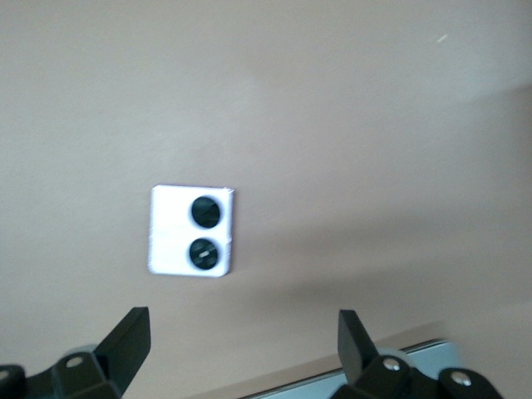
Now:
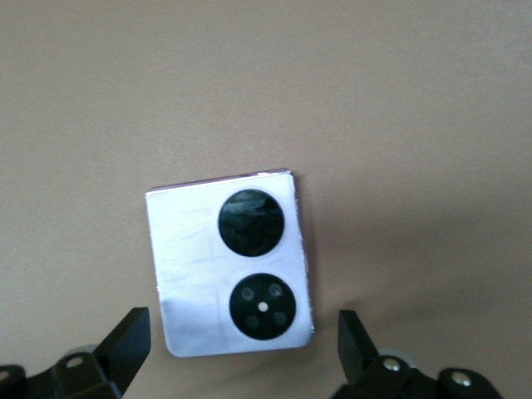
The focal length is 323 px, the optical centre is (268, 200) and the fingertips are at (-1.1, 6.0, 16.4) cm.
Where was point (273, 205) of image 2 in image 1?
[217, 207]
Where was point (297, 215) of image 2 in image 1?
[228, 213]
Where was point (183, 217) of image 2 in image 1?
[172, 202]
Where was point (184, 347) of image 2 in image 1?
[158, 268]
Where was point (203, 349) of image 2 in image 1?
[168, 270]
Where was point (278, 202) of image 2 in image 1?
[220, 206]
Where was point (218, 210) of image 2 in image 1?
[191, 202]
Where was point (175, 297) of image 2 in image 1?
[160, 242]
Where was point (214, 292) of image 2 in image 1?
[181, 243]
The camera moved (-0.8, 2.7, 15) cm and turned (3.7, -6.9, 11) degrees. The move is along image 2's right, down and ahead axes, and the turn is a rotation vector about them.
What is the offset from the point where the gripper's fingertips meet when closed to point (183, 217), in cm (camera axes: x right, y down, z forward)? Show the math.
Match in image 1: (172, 202)
Lens distortion: small
Without the rotation = (172, 202) rotated by (-3.7, 6.9, -11) degrees = (217, 237)
Parallax in x = 217 − 183 = 34 px
Pixels from centre = 217 − 268 = -51 px
Depth = (focal length × move right − pixels from centre × move ahead) / parallax = (323 × (-0.8) − (-51) × 15) / 34 = (-258.4 − (-765)) / 34 = 506.6 / 34 = 14.9 cm
Right of the camera = (x − centre x) × depth / focal length = (183 − 268) × 14.9 / 323 = -3.9 cm
Down from the camera = (y − centre y) × depth / focal length = (217 − 200) × 14.9 / 323 = 0.8 cm
From the fingertips = (right, down, depth) − fingertips = (-3.9, 0.8, 14.9) − (-1.1, 6.0, 16.4) = (-2.8, -5.2, -1.5) cm
Is that point where the fingertips would close? no
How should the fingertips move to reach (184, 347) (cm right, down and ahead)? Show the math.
Match in image 1: (158, 268)
Lens distortion: small
Without the rotation = (158, 268) rotated by (-3.7, 6.9, -11) degrees = (215, 304)
Parallax in y = 304 − 347 = -43 px
Pixels from centre = 304 − 200 = 104 px
Depth = (focal length × move down − pixels from centre × move ahead) / parallax = (323 × 2.7 − 104 × 15) / (-43) = (872.1 − 1560) / (-43) = -687.9 / (-43) = 16.0 cm
Right of the camera = (x − centre x) × depth / focal length = (184 − 268) × 16.0 / 323 = -4.2 cm
Down from the camera = (y − centre y) × depth / focal length = (347 − 200) × 16.0 / 323 = 7.3 cm
From the fingertips = (right, down, depth) − fingertips = (-4.2, 7.3, 16.0) − (-1.1, 6.0, 16.4) = (-3.1, 1.3, -0.4) cm
Is that point where the fingertips would close? maybe
